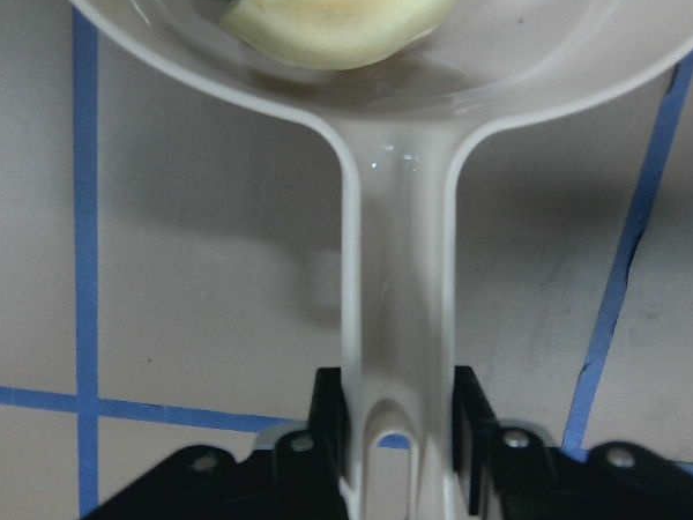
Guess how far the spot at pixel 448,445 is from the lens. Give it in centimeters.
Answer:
14.1 cm
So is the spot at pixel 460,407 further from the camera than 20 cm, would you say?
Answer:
no
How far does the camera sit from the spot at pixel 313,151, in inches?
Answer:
8.8 in
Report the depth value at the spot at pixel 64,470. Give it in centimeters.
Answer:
26.7 cm
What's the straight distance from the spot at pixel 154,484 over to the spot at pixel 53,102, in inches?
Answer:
7.1 in
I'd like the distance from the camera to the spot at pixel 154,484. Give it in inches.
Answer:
3.8 in
